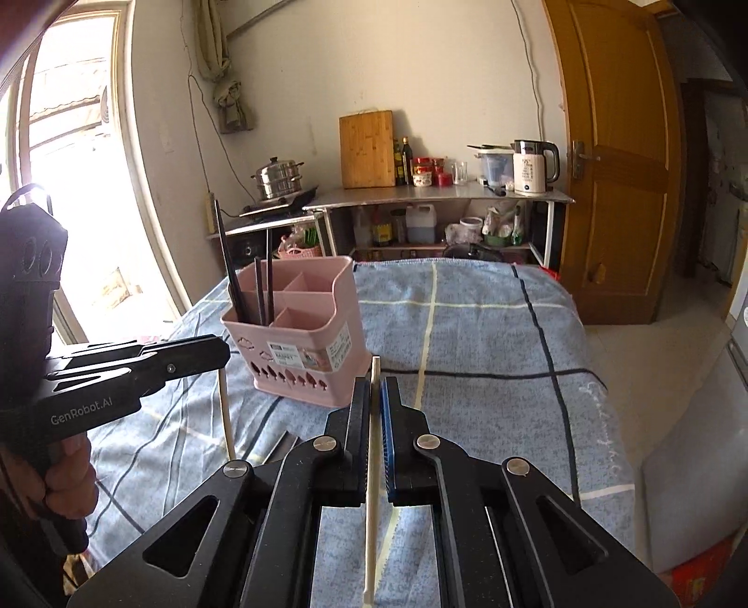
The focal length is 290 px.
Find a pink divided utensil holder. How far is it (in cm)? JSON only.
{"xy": [310, 355], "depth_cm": 27.7}
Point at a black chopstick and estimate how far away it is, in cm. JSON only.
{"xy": [234, 292], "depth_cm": 31.9}
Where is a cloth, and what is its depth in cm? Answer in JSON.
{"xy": [456, 328], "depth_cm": 39.1}
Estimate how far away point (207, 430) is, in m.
0.294
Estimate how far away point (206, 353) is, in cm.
14.3
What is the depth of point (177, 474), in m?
0.238
